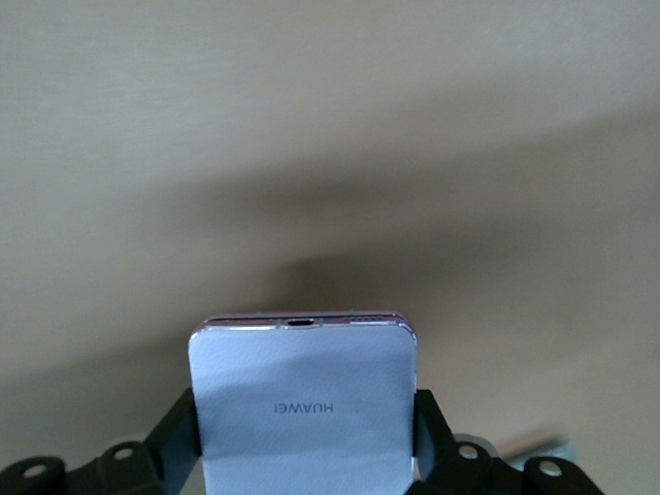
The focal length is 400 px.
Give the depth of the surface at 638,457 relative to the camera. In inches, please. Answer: around 14.6 inches
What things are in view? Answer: a phone, black gripper jaws, a plain pale surface
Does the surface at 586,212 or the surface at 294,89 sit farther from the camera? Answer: the surface at 586,212
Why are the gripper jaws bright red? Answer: The gripper jaws aren't red; they are black.
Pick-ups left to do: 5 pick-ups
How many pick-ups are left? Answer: There are 5 pick-ups left.
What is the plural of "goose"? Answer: geese
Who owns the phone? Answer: I can't tell who owns the phone from a photo.
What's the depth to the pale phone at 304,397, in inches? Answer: around 5.1 inches
